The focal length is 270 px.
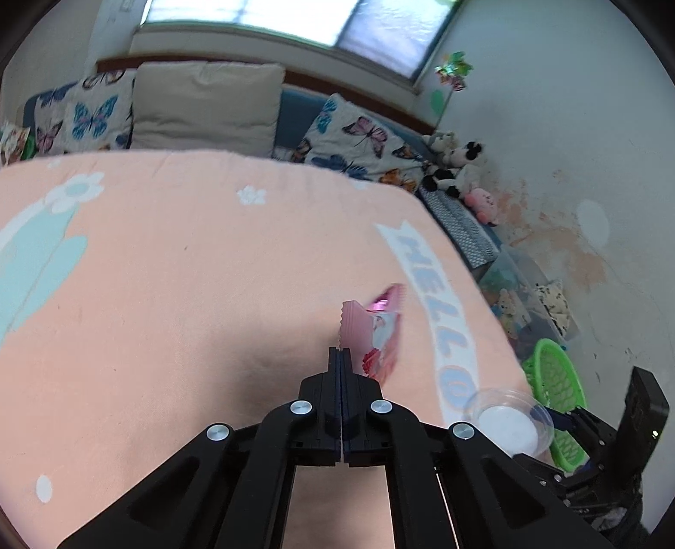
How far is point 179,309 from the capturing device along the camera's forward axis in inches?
6.90

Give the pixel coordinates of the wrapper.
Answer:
(375, 336)

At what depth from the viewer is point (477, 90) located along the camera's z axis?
3.654ft

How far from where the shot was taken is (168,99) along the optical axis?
0.64m

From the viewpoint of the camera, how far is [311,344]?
20.3 cm

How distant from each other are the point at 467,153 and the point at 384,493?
1.35 meters

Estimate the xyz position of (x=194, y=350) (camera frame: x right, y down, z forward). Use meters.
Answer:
(-0.100, 0.052, 0.160)

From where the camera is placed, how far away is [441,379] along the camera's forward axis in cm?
23.1

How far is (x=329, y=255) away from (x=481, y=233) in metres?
0.95

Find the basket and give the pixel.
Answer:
(555, 396)

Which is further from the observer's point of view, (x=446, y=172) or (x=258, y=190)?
(x=446, y=172)

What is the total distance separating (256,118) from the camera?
0.81 m

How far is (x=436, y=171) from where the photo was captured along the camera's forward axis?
1228 mm

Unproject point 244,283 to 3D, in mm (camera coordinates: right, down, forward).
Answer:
(-80, 7, 218)

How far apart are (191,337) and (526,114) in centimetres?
152.3

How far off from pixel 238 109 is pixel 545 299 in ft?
4.12

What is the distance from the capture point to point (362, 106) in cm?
123.4

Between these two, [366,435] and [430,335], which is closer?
[366,435]

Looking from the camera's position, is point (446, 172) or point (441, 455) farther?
point (446, 172)
